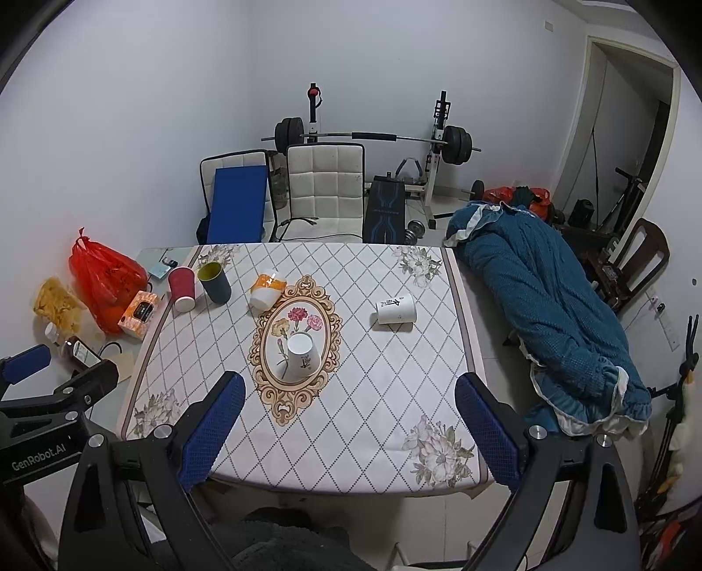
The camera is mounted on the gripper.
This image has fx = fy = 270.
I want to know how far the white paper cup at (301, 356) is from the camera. 561 millimeters
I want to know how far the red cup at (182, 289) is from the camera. 713 millimeters
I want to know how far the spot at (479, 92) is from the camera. 1545 millimeters
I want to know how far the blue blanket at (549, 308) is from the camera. 1117 millimeters
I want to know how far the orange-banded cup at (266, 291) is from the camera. 724 millimeters
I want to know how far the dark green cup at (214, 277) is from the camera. 666 millimeters
